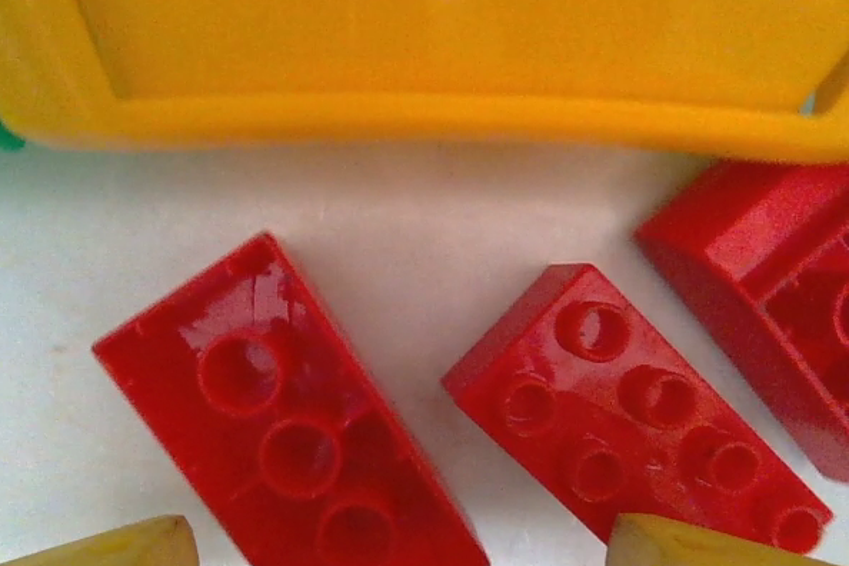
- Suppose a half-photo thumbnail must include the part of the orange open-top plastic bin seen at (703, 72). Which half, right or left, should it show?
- right
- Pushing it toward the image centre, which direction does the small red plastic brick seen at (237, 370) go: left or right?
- right
